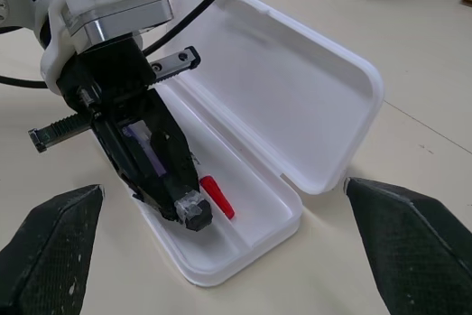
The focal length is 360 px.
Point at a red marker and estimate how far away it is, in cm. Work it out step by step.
Location: (208, 184)
Opposite edges: (203, 177), (234, 215)
Apparent span = sqrt((234 - 203)**2 + (215 - 177)**2) = 49 px
Real span ~ 3.3 cm
Depth = focal length * real span / apparent span = 360 * 3.3 / 49 = 24.2 cm
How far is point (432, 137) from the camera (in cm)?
29.2
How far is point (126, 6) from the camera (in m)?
0.15
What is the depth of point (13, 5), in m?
0.22
